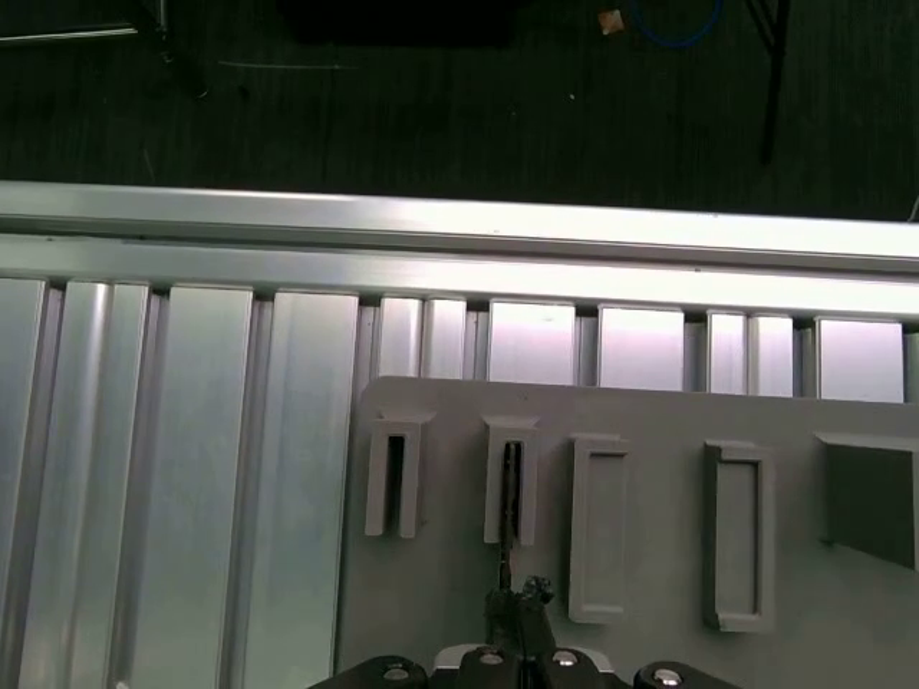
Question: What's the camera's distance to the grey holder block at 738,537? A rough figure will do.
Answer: 18 centimetres

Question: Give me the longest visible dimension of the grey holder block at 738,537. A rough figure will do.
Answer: 6 centimetres

